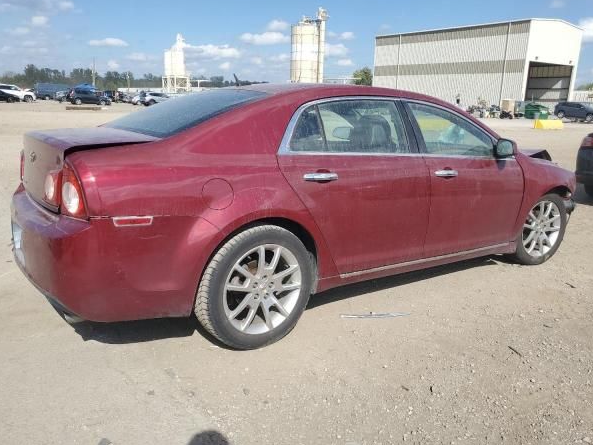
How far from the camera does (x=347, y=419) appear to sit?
2.74 metres

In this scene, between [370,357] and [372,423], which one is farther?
[370,357]

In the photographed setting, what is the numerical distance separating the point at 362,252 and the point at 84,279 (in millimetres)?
1856

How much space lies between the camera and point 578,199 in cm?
898

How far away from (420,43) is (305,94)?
74.2 meters

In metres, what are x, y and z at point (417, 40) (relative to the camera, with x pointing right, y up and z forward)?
(16.30, 24.52, 72.34)

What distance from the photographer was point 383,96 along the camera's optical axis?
4016 mm

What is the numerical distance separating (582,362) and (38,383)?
3252 millimetres

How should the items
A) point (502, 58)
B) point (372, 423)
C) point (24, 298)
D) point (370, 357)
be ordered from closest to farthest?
point (372, 423) < point (370, 357) < point (24, 298) < point (502, 58)

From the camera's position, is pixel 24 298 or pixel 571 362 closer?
pixel 571 362

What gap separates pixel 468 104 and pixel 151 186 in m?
69.2

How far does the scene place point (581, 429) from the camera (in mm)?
2720

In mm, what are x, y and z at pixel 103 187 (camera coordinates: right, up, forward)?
(-984, 178, 2740)

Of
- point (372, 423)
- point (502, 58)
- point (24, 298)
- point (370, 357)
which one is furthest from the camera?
point (502, 58)

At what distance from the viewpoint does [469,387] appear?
306 cm

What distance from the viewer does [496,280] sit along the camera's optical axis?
4833 millimetres

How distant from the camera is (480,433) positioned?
2.66m

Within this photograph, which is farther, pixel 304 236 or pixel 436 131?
pixel 436 131

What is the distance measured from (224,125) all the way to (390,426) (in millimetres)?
1923

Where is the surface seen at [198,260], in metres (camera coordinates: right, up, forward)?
(-0.55, -0.22, 3.04)

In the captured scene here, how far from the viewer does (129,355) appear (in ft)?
10.7

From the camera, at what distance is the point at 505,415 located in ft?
9.25

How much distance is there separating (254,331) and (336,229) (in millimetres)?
854
